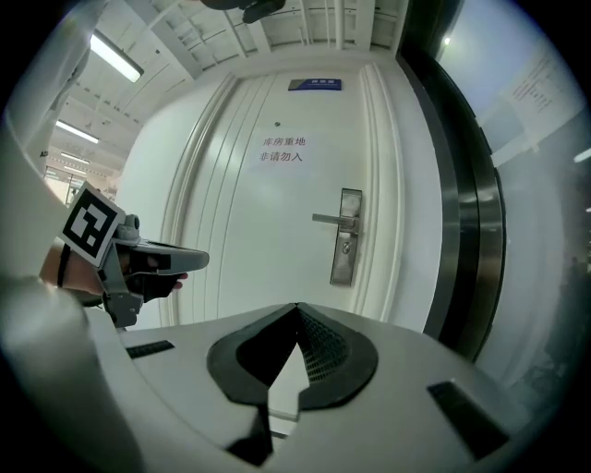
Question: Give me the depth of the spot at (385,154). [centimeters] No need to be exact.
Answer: Estimated at 40cm.

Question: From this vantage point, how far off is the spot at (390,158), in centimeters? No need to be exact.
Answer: Estimated at 39cm.

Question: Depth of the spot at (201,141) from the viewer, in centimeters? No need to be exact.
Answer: Roughly 57cm.

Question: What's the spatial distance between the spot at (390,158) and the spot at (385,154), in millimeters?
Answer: Just about 22mm.

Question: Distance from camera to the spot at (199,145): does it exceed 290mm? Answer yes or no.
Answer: Yes.

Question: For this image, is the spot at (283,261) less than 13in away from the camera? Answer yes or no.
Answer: No.

